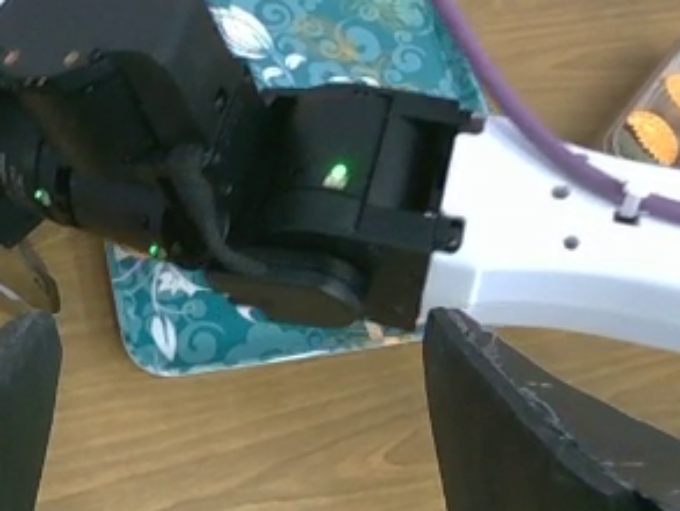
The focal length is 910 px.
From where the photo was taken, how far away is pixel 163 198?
1.025 feet

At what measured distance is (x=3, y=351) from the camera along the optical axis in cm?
11.7

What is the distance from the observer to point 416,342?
1.742ft

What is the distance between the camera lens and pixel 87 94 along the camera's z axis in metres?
0.268

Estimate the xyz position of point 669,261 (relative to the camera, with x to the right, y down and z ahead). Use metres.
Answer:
(0.101, 0.002, 0.290)

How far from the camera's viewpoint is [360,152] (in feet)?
1.013

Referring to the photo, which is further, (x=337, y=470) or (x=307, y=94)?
(x=337, y=470)

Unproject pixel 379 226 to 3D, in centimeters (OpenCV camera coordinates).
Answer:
(1.2, -0.9, 29.4)

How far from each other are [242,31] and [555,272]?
13.79 inches

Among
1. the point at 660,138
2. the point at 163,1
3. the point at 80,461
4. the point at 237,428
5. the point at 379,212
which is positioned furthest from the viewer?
the point at 660,138

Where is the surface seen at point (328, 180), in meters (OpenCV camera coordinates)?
(-0.004, -0.025, 0.303)

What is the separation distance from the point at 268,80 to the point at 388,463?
24.5 centimetres

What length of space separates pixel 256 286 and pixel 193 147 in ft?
0.176

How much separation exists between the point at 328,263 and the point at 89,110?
0.302ft

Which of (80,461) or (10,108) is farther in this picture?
(80,461)

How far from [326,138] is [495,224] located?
6.4 centimetres

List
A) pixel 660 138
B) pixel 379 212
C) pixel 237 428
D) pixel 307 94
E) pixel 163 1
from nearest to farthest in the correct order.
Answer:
pixel 163 1 < pixel 379 212 < pixel 307 94 < pixel 237 428 < pixel 660 138

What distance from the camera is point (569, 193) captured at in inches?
11.83

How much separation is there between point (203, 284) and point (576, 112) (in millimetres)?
311

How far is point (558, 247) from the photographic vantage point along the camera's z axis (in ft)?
0.961

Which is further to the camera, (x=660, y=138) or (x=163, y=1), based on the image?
(x=660, y=138)

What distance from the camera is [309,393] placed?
49.7cm

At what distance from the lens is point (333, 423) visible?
19.41 inches
